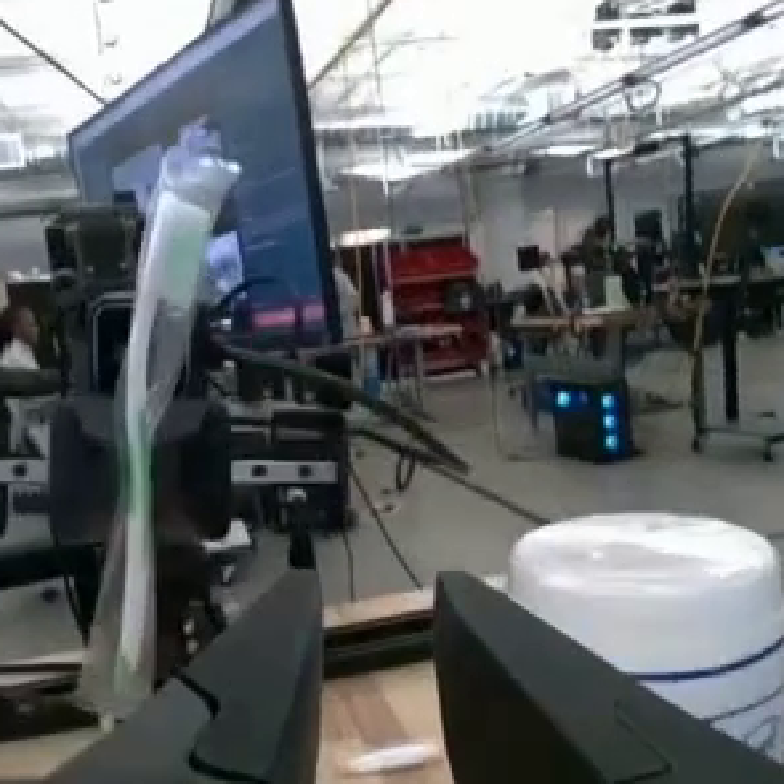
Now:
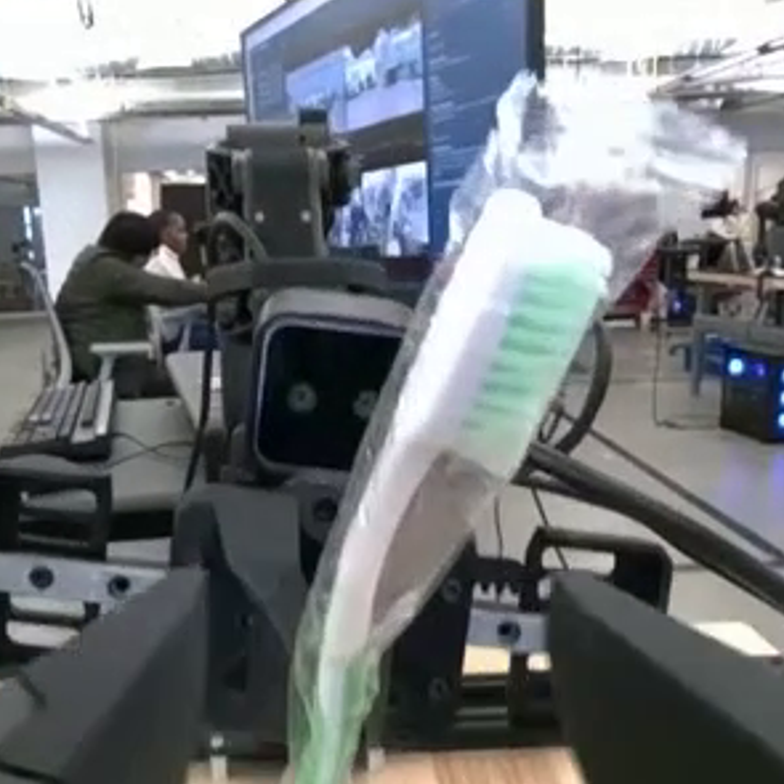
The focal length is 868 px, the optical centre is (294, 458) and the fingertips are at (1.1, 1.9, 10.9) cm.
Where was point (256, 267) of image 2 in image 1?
[85, 286]
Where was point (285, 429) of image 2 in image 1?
[112, 370]
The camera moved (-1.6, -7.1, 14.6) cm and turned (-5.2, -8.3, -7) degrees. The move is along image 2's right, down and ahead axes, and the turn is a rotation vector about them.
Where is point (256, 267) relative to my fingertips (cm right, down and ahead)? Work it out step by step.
In image 1: (85, 286)
Lens distortion: small
Without the rotation = (85, 286) rotated by (5.2, 8.3, 7) degrees = (238, 190)
Disparity in y = 190 - 267 = -77 px
Pixels from centre = 190 - 458 = -268 px
Depth = (focal length * move down - pixels from centre * move ahead) / disparity = (868 * (-7.1) - (-268) * 14.6) / (-77) = (-6162.8 - (-3912.8)) / (-77) = -2250 / (-77) = 29.2 cm
Right of the camera = (x - centre x) * depth / focal length = (256 - 294) * 29.2 / 868 = -1.3 cm
Down from the camera = (y - centre y) * depth / focal length = (267 - 458) * 29.2 / 868 = -6.4 cm
Offset = (right, down, depth) - fingertips = (-1.3, -6.4, 29.2) - (1.1, 1.9, 10.9) = (-2.4, -8.3, 18.3) cm
Between the fingers? no
